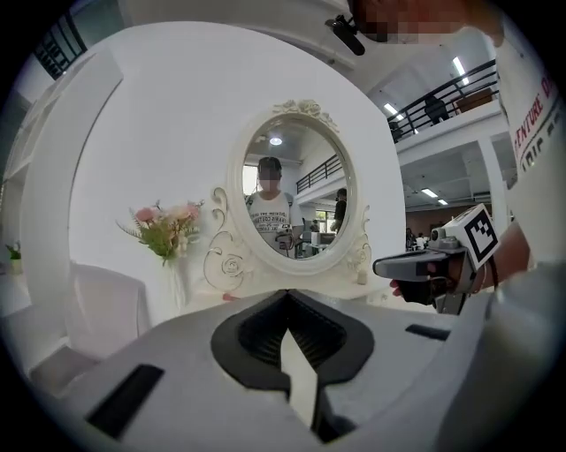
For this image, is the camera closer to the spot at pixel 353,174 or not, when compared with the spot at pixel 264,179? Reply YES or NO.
NO
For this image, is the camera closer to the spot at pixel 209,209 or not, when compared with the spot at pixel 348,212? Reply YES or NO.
YES
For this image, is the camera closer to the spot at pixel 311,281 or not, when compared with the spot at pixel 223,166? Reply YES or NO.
NO
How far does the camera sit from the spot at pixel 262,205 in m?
0.427
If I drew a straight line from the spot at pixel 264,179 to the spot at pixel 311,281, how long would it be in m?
0.394
